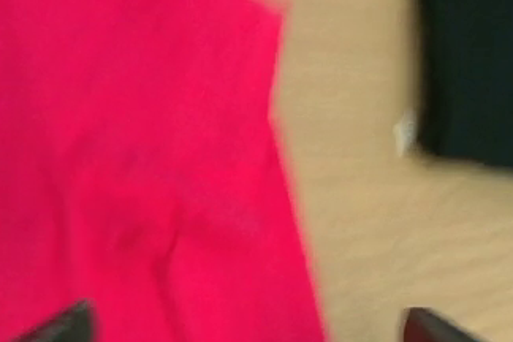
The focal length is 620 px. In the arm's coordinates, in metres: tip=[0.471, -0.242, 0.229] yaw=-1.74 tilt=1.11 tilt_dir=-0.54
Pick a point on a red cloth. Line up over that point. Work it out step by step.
Red cloth: pixel (83, 48)
Where the gripper would land: (10, 312)
Error right in the picture: about 0.032 m
Error up in the picture: about 0.151 m
Picture right, in the arm's axes = (cos(yaw), sin(yaw)) = (cos(-1.74), sin(-1.74)) = (-0.168, -0.986)
Picture up, in the arm's axes = (-sin(yaw), cos(yaw)) = (0.986, -0.168)
Move = error right * picture right + error up * picture up = 0.032 * (-0.168, -0.986) + 0.151 * (0.986, -0.168) = (0.144, -0.057) m
New position = tip + move = (0.471, -0.242) + (0.144, -0.057) = (0.615, -0.299) m
Length of the move = sqrt(0.144^2 + (-0.057)^2) = 0.155 m
Already lined up (within 0.02 m)? 0.155 >= 0.02, so no
